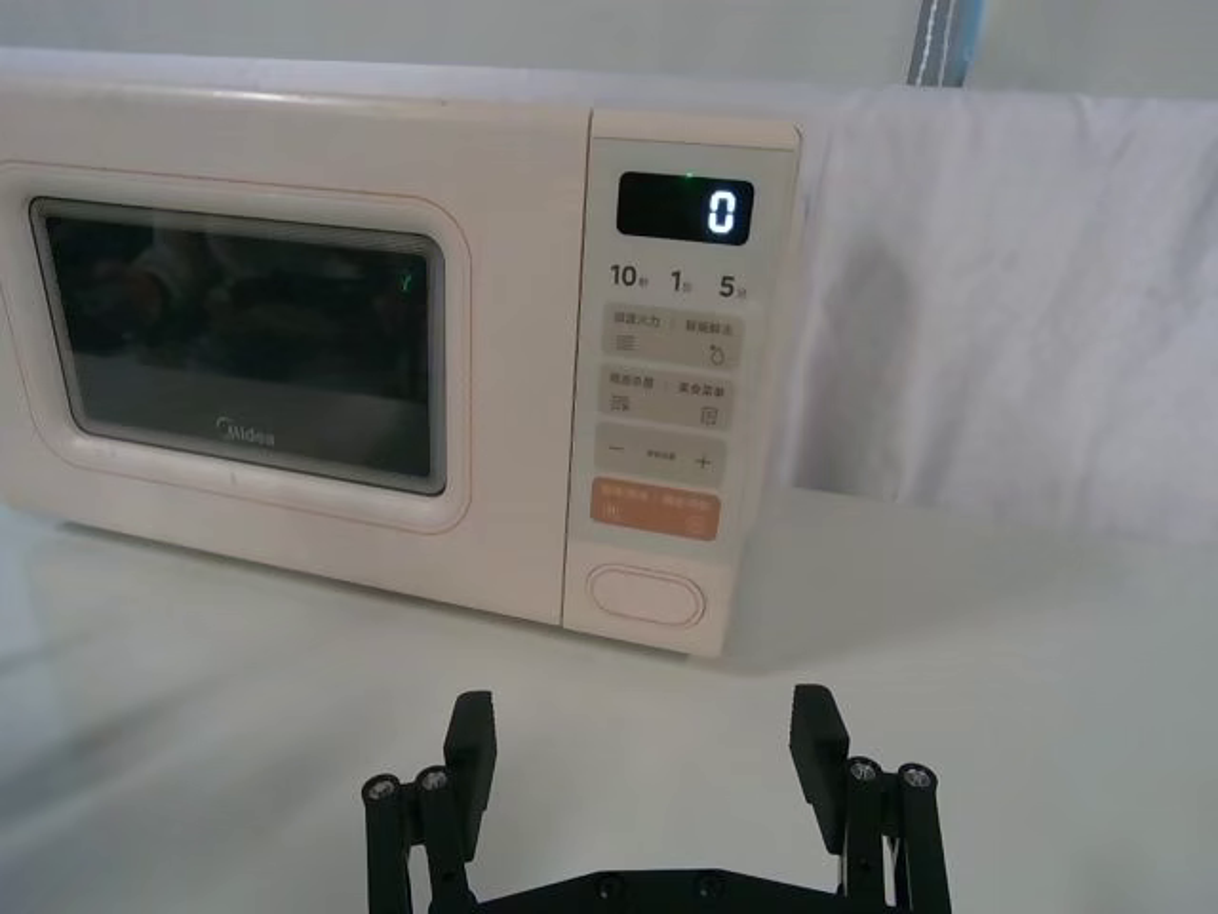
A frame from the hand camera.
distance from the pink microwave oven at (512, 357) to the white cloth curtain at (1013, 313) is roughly 458 mm
